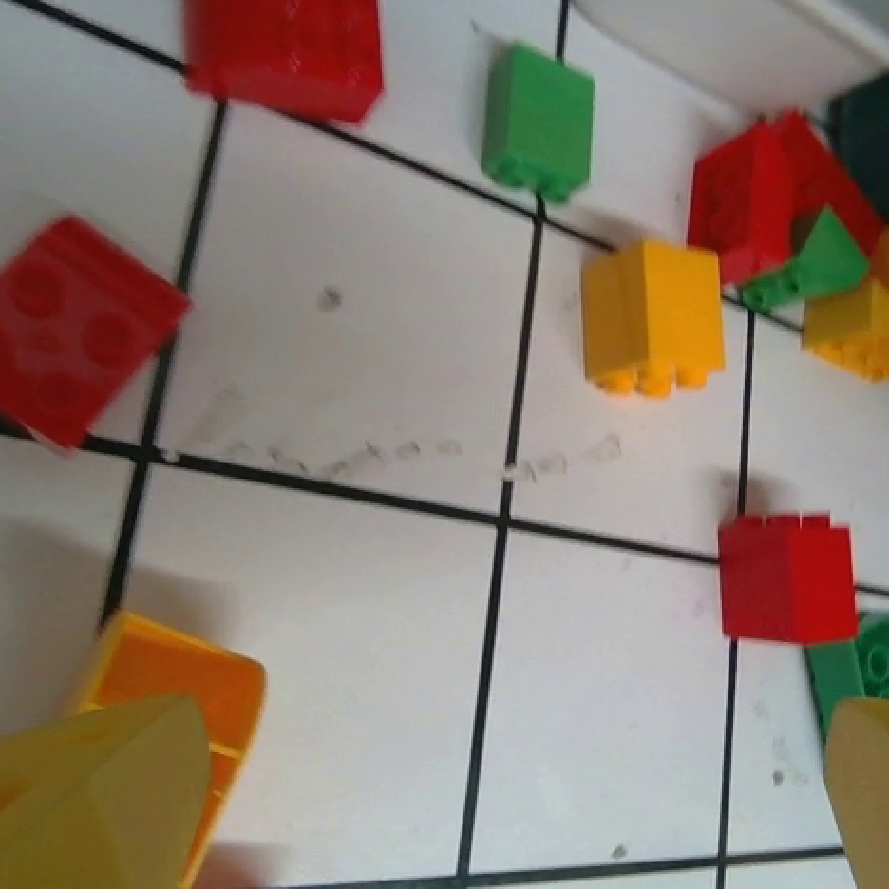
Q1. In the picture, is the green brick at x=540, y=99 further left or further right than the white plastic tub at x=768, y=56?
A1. Left

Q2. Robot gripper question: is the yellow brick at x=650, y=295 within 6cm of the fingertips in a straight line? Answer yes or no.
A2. No

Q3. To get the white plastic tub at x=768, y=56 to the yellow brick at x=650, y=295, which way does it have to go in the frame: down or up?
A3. Down

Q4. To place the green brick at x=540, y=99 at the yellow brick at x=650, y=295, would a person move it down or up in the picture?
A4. Down

